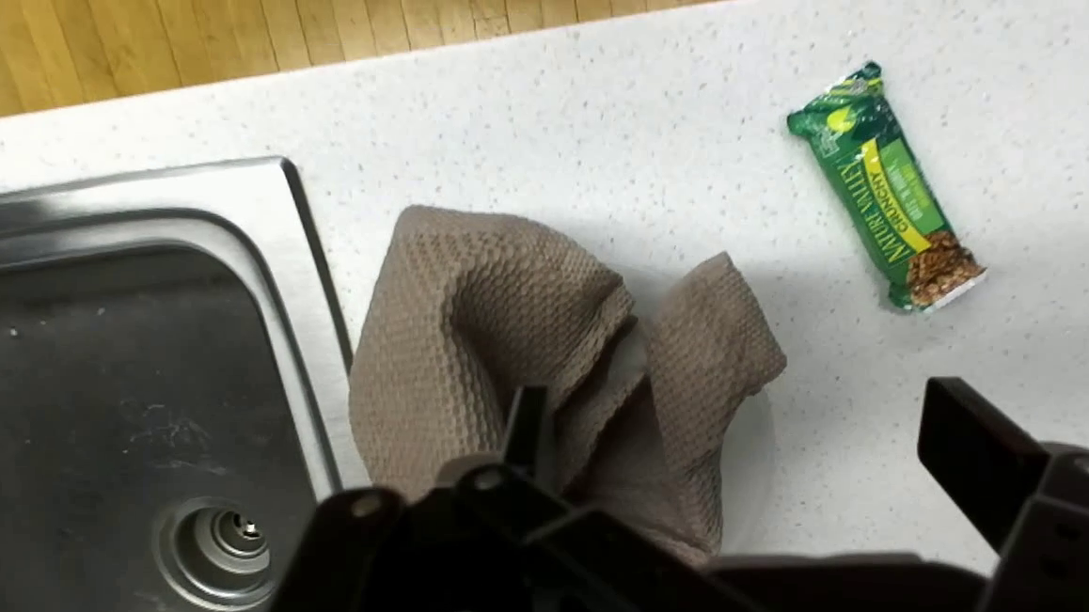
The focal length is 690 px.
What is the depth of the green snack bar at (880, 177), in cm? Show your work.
Actual span ≈ 13.1 cm
Opposite edges: (829, 90), (952, 297)
Span in the image = √((952 − 829)² + (297 − 90)²) = 241 px
Distance from the camera = focal length × actual span ÷ span in the image = 690 × 13.1 ÷ 241 = 37.5 cm
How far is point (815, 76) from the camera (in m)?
0.369
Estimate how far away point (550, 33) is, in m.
0.369
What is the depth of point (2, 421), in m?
0.545
